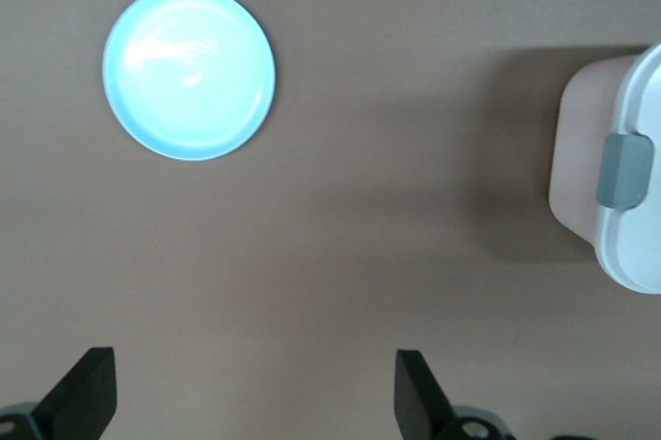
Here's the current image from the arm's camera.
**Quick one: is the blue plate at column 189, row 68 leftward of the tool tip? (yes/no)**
yes

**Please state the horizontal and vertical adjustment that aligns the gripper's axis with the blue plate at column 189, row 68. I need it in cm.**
left by 9.5 / up by 17.2

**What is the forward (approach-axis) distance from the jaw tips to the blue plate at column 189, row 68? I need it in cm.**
37.6

